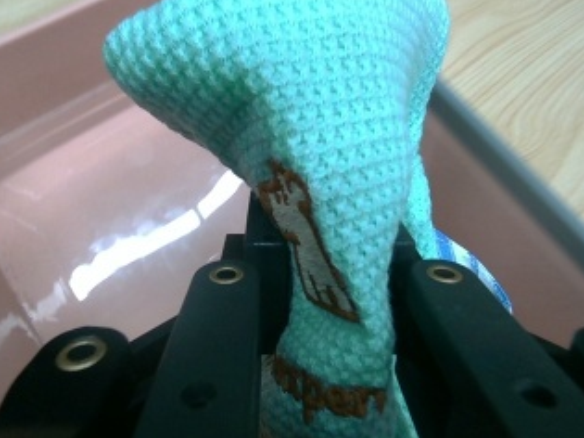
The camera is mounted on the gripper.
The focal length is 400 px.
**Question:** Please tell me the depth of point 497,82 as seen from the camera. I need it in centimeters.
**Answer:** Close to 26.7 cm.

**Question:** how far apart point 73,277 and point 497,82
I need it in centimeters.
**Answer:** ~28.1 cm

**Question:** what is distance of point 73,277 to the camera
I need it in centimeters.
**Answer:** 19.9 cm or so.

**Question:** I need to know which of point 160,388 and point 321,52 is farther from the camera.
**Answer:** Point 321,52 is farther.

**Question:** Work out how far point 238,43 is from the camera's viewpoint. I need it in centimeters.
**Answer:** 7.4 cm from the camera.

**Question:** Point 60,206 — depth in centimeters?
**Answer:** Roughly 20.9 cm from the viewpoint.

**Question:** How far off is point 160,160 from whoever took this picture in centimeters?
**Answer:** Depth: 22.3 cm.

